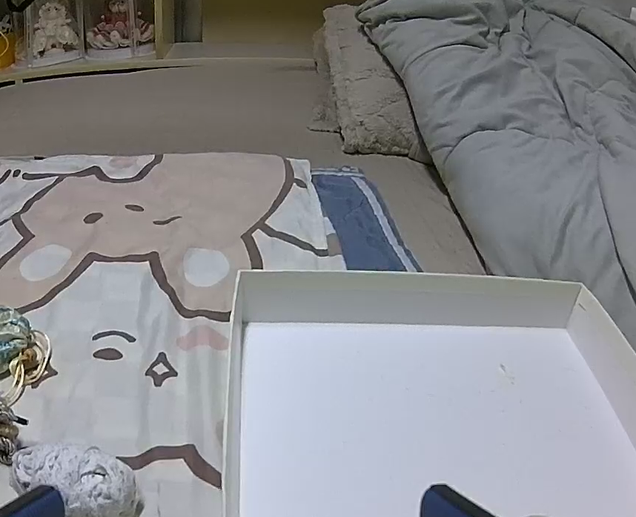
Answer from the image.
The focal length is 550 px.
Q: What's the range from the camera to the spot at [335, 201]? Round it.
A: 26 in.
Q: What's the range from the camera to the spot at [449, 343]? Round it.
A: 18 in.
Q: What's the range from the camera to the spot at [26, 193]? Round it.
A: 25 in.
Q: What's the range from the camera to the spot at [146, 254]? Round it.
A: 21 in.
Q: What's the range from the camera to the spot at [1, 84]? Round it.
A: 45 in.
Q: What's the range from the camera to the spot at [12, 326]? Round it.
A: 15 in.
